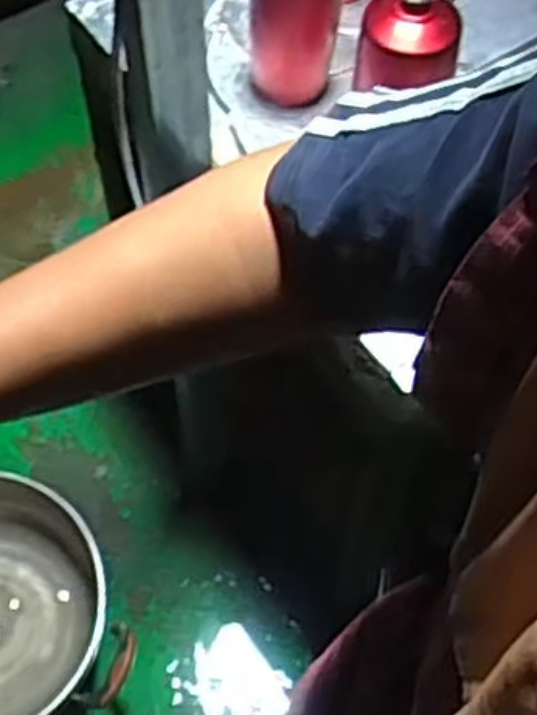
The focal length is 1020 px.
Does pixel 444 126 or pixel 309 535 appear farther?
pixel 309 535

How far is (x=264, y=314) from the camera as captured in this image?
429 millimetres

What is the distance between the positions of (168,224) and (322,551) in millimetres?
1060

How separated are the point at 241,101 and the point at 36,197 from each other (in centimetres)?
87.3

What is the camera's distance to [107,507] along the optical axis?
1.337 meters

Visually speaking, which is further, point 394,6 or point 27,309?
point 394,6

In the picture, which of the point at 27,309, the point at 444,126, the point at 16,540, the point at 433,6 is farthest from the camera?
the point at 16,540

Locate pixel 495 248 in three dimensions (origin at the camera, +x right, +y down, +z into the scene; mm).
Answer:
(63, -31, 286)

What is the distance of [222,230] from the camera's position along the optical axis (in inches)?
16.42

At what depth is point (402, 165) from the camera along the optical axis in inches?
13.72

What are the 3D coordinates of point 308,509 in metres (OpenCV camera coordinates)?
(0.053, 0.206, 1.410)

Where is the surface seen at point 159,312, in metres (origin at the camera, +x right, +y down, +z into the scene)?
(-0.045, -0.018, 0.411)

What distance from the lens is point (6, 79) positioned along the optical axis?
1.925 meters

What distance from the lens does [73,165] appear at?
179.1 cm

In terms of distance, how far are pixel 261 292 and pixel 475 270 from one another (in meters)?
0.145

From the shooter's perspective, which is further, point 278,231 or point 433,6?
point 433,6

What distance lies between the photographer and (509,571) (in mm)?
310

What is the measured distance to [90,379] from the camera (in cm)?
41.7

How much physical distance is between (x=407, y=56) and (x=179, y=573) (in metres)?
0.823

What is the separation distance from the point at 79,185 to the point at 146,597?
2.523 ft

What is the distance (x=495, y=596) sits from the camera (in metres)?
0.321

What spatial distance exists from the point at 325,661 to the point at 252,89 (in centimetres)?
54.7

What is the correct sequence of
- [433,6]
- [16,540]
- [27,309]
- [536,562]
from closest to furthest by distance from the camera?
[536,562]
[27,309]
[433,6]
[16,540]
